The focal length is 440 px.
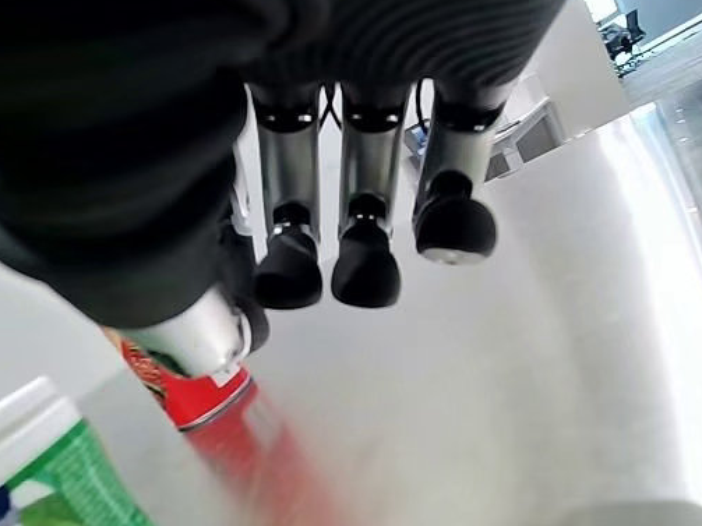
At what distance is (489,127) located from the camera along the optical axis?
0.119 meters

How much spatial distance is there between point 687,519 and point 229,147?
4.37 inches

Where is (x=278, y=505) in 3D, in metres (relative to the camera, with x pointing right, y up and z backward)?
(-0.026, -0.088, -0.151)

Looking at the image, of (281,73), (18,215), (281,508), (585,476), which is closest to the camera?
(18,215)

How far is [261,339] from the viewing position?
0.121 meters

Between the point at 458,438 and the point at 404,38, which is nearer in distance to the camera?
the point at 404,38

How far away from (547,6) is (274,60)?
41 millimetres

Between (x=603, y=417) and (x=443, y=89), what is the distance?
9.7 cm

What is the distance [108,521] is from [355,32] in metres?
0.112

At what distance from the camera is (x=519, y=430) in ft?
0.430

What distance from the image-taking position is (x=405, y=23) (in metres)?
0.067

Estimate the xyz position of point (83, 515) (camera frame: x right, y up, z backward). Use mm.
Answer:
(-59, -56, -90)

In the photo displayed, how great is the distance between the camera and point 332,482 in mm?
149

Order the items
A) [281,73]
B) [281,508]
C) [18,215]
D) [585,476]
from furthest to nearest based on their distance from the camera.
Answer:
[281,508] → [585,476] → [281,73] → [18,215]

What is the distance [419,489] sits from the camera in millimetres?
128

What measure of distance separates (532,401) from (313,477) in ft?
0.266

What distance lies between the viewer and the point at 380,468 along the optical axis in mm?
144

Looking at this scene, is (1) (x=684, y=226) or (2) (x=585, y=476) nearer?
(2) (x=585, y=476)

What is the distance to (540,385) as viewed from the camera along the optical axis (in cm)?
14.7

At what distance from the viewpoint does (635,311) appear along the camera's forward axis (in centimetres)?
15.9

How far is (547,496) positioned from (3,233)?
12.3 centimetres

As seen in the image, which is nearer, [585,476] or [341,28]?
[341,28]

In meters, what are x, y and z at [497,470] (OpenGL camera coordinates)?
(0.041, -0.058, -0.121)
